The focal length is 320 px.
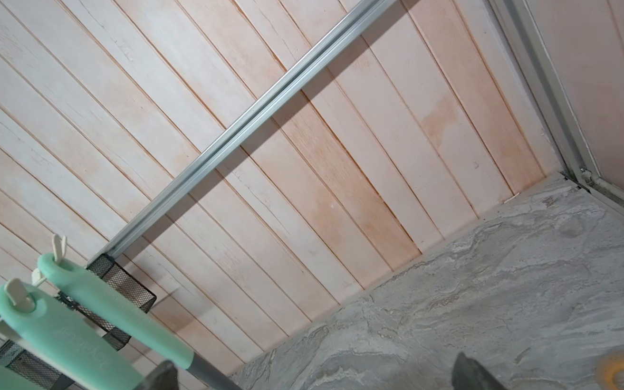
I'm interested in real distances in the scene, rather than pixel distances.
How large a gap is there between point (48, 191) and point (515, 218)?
85.8 centimetres

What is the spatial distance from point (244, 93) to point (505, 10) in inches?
15.50

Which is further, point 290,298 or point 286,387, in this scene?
point 290,298

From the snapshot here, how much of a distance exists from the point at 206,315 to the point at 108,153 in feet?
1.26

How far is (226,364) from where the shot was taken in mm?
795

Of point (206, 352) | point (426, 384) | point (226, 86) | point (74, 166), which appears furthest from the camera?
point (206, 352)

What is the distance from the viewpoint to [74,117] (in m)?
0.57

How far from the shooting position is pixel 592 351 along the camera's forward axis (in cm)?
32.6

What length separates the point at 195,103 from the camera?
54.3 centimetres

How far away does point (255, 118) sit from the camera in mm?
518

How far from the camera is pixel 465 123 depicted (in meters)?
0.51

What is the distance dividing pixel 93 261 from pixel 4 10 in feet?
1.35

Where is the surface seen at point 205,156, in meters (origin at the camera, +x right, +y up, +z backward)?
(-0.183, 0.060, -0.551)

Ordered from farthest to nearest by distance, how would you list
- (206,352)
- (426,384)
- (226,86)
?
(206,352), (226,86), (426,384)

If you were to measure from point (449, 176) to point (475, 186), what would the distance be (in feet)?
0.17

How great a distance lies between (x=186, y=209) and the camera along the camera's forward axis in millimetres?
632

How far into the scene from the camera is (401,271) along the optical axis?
24.23 inches

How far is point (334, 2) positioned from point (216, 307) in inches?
24.25

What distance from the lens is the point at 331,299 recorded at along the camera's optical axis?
0.68 metres

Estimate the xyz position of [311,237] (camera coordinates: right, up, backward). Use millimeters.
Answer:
(-1, -78, -625)

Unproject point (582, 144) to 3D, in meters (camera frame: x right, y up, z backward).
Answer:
(0.412, 0.071, -0.473)

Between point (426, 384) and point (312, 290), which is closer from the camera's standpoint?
point (426, 384)
